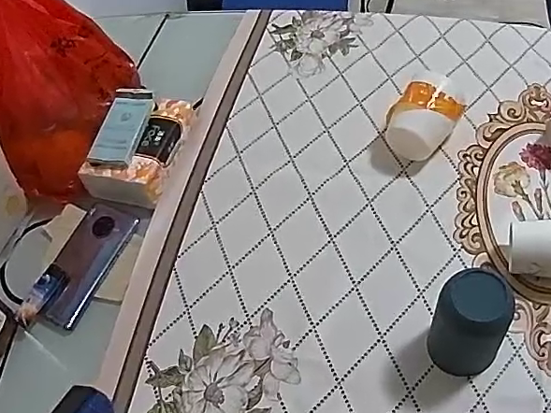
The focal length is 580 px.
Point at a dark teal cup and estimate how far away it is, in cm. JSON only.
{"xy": [469, 320], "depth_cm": 44.6}
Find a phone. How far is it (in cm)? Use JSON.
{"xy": [82, 263], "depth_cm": 60.1}
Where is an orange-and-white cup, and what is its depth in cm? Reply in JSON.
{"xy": [424, 119], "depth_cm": 63.1}
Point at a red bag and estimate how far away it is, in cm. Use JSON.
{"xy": [26, 63], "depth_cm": 57.5}
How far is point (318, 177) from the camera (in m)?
0.67
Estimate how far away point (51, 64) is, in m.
0.60
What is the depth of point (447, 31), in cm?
81.4
